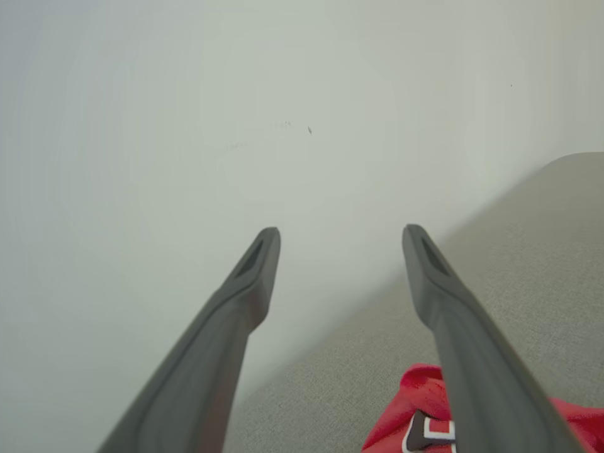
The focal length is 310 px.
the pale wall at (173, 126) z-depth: 28.9cm
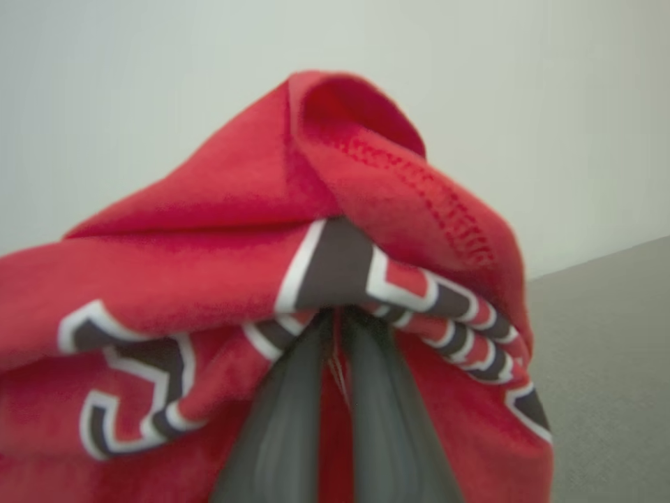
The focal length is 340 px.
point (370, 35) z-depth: 55.7cm
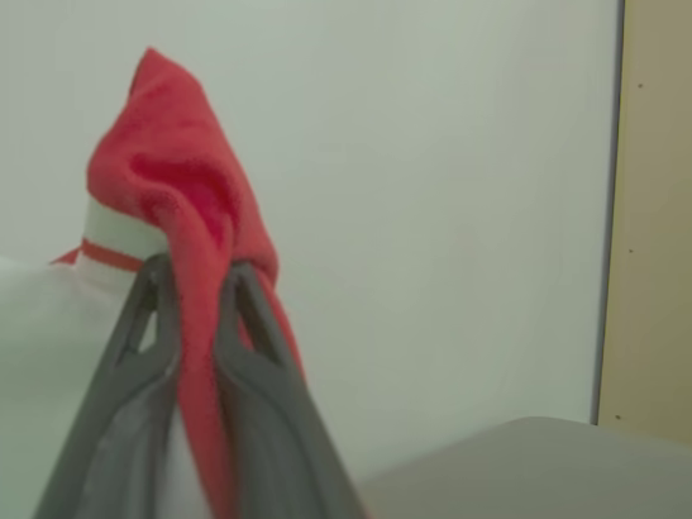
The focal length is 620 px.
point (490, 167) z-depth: 107.0cm
